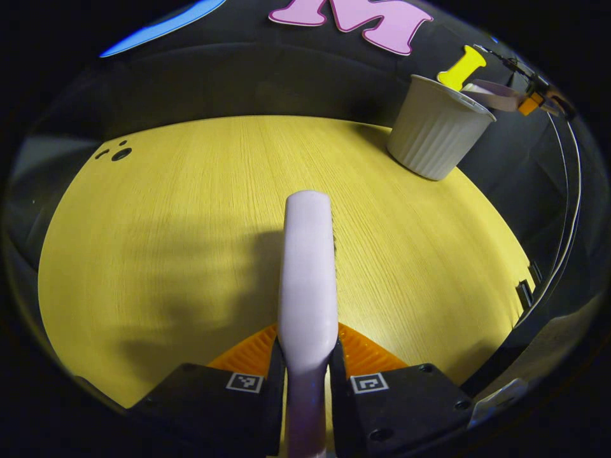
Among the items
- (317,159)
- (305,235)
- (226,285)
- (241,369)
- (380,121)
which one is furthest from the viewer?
(380,121)

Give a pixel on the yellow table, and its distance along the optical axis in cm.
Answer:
[165,254], 18.7 cm

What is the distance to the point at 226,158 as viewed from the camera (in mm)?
302

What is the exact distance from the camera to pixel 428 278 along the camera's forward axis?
0.764 feet

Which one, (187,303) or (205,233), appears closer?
(187,303)

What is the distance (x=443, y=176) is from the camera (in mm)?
381

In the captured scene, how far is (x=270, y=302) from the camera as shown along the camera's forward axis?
0.600 ft

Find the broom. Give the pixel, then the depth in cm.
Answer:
[307,280], 11.9 cm

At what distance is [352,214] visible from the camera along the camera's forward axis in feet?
0.899

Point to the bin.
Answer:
(438, 131)

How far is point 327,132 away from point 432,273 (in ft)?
1.282

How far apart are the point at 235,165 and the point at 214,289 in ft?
0.705

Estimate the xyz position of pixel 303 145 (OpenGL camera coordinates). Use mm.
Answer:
(-4, 183, -363)

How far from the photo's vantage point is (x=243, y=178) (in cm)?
27.8

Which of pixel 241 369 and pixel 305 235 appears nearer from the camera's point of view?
pixel 241 369

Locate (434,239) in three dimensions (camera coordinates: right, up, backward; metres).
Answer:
(0.206, -0.017, -0.279)

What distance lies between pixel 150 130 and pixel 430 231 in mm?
648

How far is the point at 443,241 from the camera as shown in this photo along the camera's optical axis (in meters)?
0.282

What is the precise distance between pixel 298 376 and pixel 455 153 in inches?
18.36

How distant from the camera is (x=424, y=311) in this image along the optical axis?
202 millimetres
